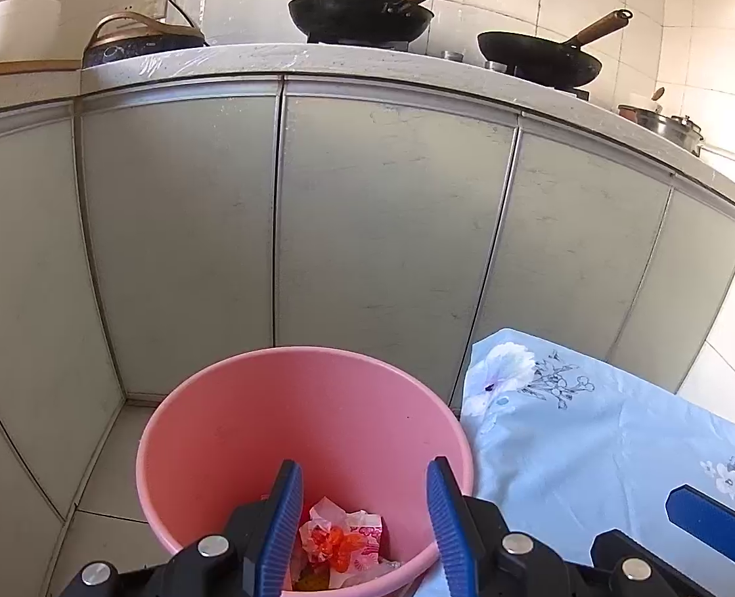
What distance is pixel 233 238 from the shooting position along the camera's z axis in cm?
69.0

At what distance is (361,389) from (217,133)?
504mm

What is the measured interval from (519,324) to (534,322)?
0.117 feet

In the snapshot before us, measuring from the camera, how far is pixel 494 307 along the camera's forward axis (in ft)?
2.616

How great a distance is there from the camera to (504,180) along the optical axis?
67.6cm

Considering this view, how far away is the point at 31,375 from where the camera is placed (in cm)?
47.5

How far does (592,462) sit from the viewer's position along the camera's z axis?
268 millimetres

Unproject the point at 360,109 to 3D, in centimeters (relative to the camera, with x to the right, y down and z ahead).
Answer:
(-1.0, -30.9, 60.9)

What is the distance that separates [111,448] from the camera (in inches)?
28.46

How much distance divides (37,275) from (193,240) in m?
0.291

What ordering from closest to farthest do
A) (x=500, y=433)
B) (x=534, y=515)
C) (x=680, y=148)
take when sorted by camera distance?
(x=534, y=515) → (x=500, y=433) → (x=680, y=148)

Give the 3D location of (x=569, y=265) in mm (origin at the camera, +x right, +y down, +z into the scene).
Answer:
(412, -82, 761)

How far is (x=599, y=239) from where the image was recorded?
0.736 m

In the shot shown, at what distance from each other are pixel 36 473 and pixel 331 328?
618 millimetres

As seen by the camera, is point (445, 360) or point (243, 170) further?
point (445, 360)

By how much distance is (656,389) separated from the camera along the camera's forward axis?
0.349 meters

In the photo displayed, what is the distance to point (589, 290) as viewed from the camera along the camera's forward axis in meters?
0.791

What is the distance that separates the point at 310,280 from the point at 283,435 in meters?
0.418

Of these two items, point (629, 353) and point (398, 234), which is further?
point (629, 353)

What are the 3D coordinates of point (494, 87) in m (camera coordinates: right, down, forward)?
(0.205, -0.358, 0.586)

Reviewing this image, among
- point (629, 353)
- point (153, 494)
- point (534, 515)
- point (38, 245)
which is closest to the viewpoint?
point (153, 494)

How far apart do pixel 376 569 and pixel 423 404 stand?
0.532 feet

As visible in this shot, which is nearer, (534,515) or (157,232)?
(534,515)
